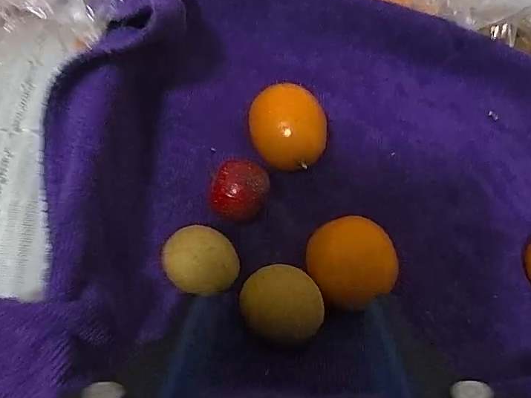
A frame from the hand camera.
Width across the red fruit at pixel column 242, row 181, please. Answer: 0.020 metres.
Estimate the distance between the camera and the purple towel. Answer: 0.248 metres.
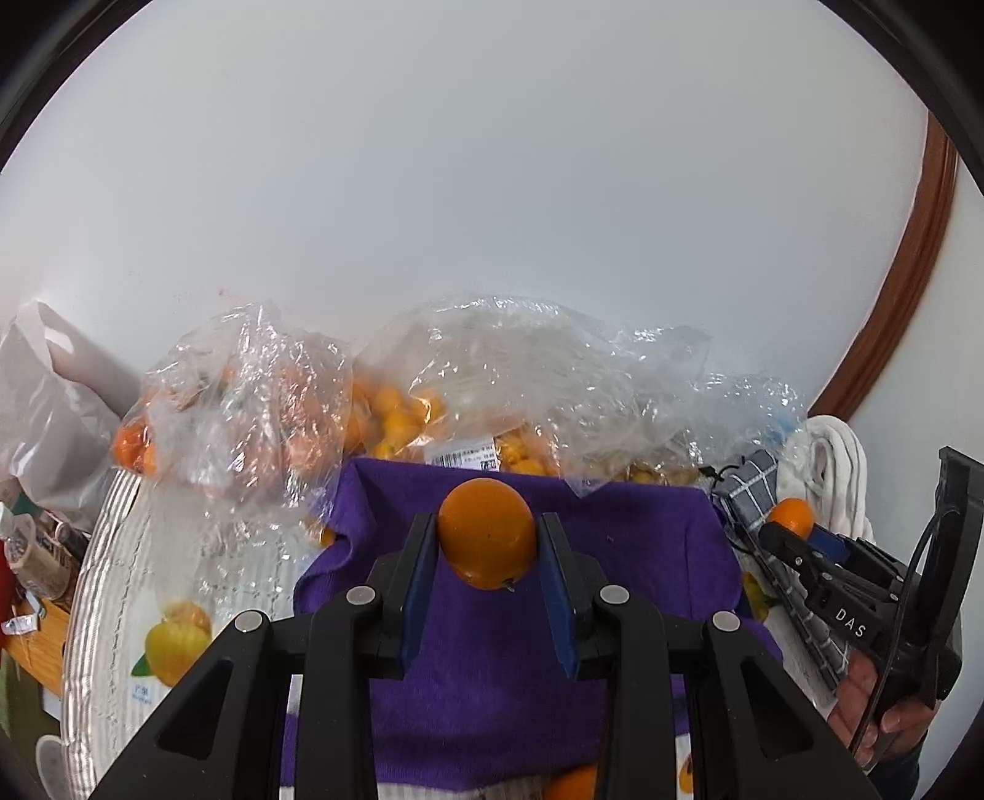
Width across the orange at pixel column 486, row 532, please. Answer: 0.030 metres.
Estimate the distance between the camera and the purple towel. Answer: 0.185 metres.
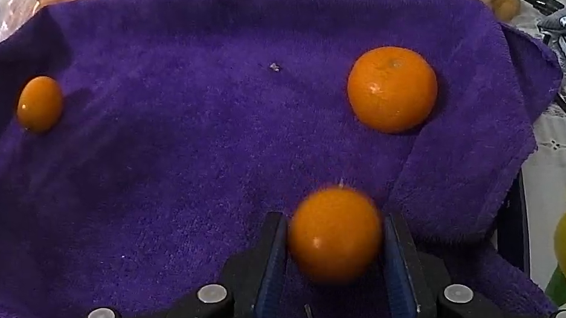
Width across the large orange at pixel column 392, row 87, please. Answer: 0.039 metres.
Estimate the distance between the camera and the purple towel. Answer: 0.182 metres.
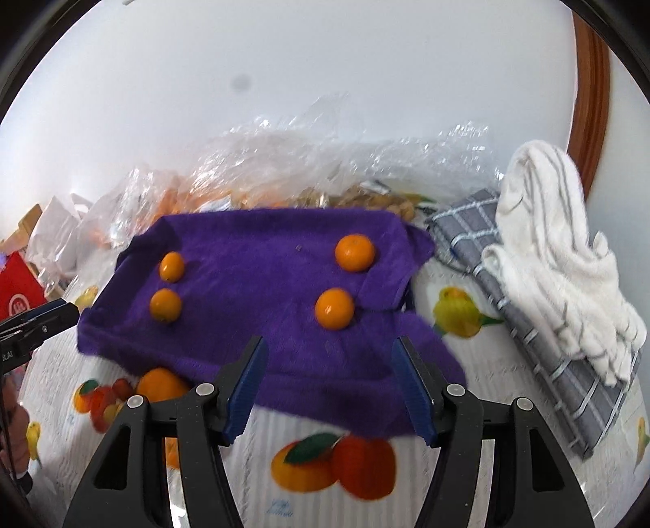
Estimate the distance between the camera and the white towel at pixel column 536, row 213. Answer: 0.184 metres.
